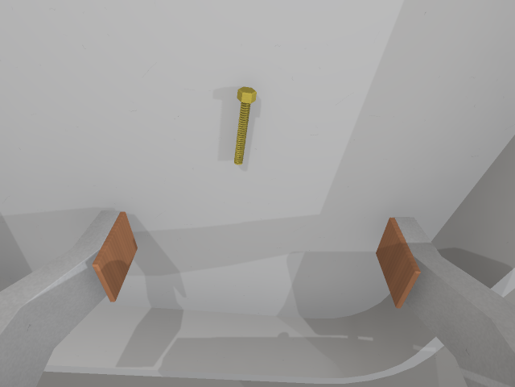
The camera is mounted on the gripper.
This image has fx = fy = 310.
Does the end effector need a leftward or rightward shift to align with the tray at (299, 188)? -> It's right for the tray at (299, 188).
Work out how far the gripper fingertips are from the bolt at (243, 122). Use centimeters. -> Distance is 4.8 cm.
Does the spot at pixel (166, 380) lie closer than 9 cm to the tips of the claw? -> Nope
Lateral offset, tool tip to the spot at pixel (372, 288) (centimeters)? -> It comes to 5.9 cm to the right.
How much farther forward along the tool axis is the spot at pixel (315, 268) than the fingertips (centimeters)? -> 0.6 cm ahead.
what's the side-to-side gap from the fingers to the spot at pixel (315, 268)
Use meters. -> That's 0.027 m to the right.
